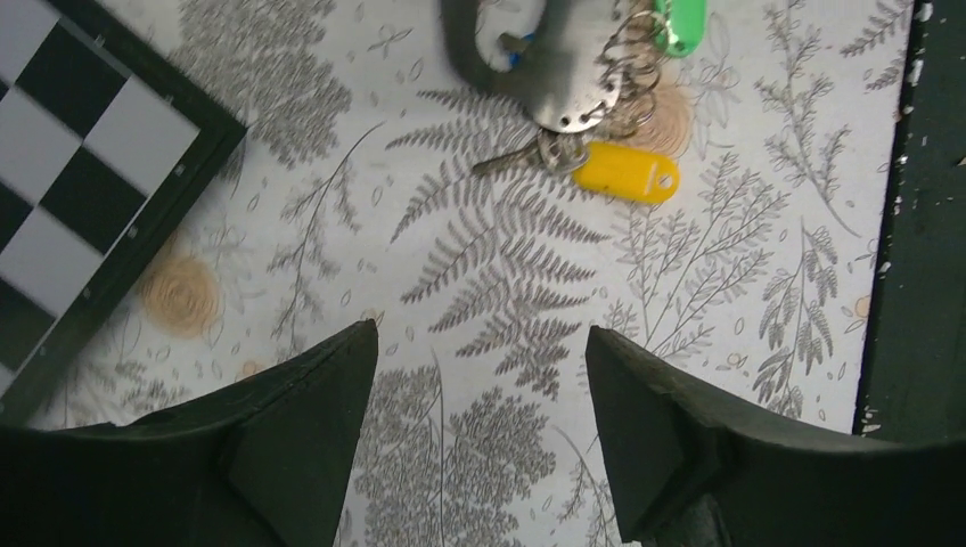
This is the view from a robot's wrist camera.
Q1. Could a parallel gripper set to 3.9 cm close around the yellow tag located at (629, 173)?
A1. Yes.

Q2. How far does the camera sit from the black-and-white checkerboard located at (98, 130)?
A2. About 20.7 cm.

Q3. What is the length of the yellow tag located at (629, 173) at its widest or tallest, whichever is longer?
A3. About 4.2 cm.

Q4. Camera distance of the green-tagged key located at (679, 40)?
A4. About 21.4 cm.

